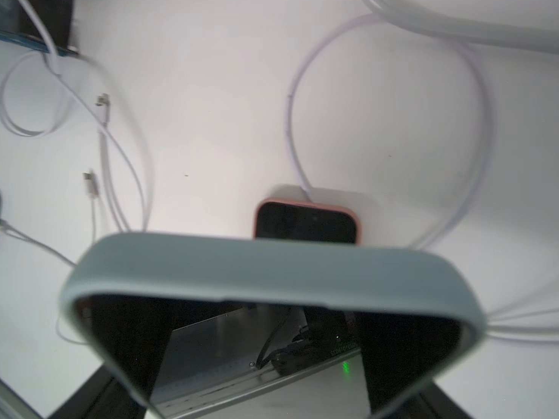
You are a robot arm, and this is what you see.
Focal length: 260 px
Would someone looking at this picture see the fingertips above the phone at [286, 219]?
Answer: No.
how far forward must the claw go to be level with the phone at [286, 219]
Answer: 0.090 m.
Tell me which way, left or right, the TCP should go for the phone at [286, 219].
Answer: Right.
